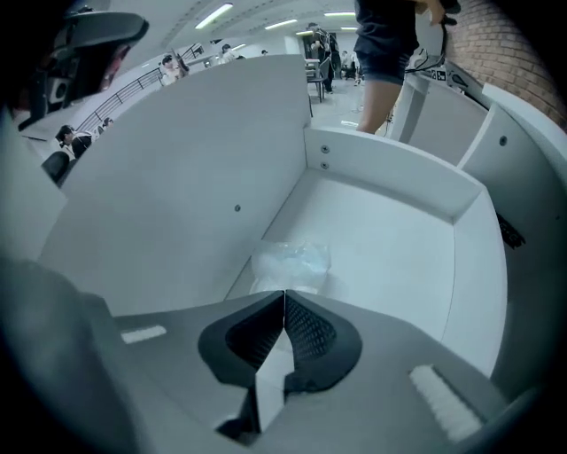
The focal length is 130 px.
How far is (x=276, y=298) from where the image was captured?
0.09 metres

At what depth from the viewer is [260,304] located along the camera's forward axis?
0.08 metres

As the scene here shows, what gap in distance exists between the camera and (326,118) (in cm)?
139.4

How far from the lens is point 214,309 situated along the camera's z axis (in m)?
0.07

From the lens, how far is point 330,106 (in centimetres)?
157.5

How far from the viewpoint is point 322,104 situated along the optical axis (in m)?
1.65

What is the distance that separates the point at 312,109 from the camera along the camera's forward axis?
5.150 ft

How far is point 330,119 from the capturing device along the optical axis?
1.37m
